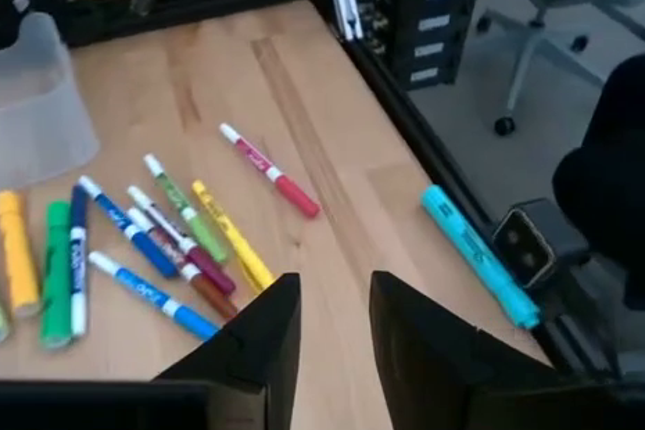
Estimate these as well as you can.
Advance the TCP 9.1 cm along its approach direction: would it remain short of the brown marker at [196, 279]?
Yes.
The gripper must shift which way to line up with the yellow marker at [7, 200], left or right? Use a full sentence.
The side of the gripper that the yellow marker at [7, 200] is on is the left.
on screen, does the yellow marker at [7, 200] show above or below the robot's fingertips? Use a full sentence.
The yellow marker at [7, 200] appears above the robot's fingertips in the image.
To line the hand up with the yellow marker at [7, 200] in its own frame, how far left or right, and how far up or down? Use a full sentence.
To line the gripper up with the yellow marker at [7, 200] in its own frame, it should move 9.6 in left and 2.2 in down.
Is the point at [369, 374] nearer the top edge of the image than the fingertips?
No.
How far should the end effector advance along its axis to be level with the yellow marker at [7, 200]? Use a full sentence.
Ignoring sideways offset, the yellow marker at [7, 200] is ahead of the fingertips along the tool axis by 9.7 in.
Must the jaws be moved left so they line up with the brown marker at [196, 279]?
Yes.
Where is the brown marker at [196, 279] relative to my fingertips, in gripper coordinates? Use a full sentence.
The fingertips will meet the brown marker at [196, 279] after a gripper-frame move of 3.2 in left, 3.7 in down and 7.3 in forward.
